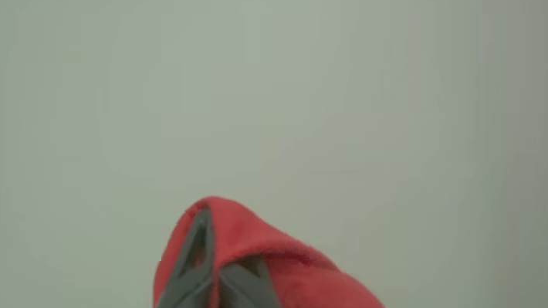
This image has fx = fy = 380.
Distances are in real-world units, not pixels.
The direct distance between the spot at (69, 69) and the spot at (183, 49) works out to 5 inches.
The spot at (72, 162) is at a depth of 15 inches.
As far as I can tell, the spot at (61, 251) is 15 inches from the camera.
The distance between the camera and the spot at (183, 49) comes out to 18 inches.
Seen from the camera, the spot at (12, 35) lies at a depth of 15 inches.
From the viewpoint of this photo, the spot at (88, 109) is 16 inches away.
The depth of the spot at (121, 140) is 16 inches.
